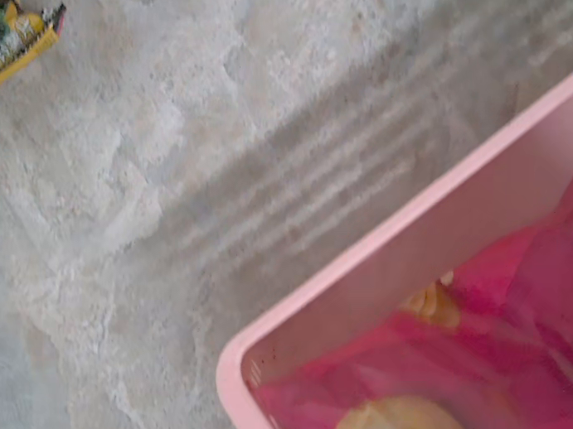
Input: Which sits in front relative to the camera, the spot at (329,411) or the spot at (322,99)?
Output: The spot at (329,411) is in front.
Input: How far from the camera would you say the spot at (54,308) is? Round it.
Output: It's about 29 centimetres away.
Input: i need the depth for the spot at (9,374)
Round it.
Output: I'd say 29 centimetres.
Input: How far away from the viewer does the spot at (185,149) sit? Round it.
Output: Roughly 30 centimetres from the viewpoint.
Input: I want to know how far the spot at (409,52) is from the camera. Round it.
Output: Close to 32 centimetres.
